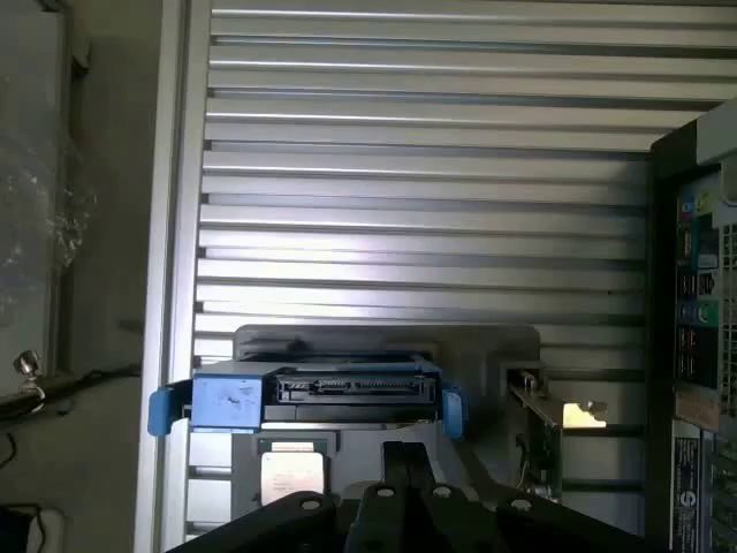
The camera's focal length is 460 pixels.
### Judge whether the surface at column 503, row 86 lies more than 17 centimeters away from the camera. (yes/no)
Yes.

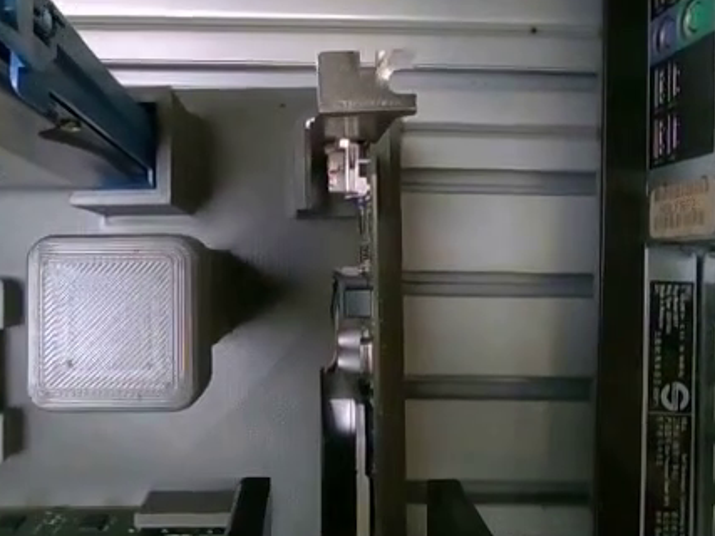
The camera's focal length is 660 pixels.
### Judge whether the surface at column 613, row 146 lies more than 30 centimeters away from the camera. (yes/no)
No.

